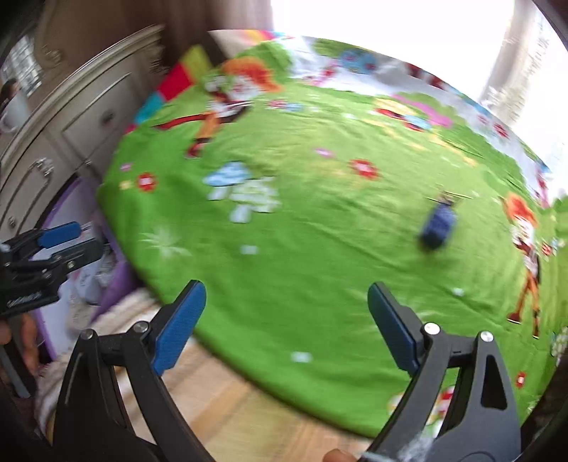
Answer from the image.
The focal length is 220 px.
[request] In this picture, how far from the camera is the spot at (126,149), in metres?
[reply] Looks like 0.262m.
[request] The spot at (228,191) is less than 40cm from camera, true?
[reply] yep
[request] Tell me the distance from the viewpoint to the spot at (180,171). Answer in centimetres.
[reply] About 26.5cm.
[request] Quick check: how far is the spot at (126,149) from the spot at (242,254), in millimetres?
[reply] Roughly 260mm.
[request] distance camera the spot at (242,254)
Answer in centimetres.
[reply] Roughly 20.8cm.
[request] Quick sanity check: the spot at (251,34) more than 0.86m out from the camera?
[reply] nope
